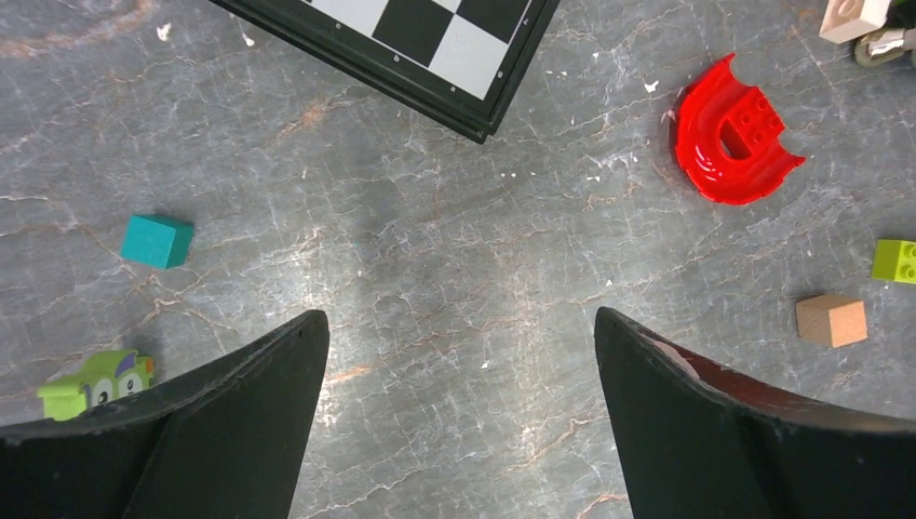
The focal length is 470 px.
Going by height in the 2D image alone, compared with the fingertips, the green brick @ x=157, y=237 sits higher.
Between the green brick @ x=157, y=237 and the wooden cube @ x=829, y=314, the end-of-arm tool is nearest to the green brick.
